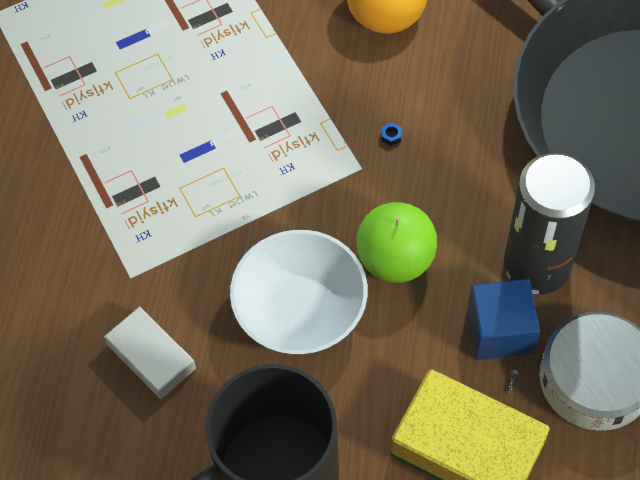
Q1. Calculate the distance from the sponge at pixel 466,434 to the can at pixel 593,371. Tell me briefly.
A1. approx 107 mm

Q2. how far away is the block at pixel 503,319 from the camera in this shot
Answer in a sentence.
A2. Its depth is about 1029 mm.

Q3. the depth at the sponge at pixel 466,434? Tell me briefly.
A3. About 997 mm from the camera.

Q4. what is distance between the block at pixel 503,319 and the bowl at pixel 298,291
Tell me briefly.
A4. Somewhere around 166 mm.

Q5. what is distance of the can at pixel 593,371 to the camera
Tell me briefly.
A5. About 1018 mm from the camera.

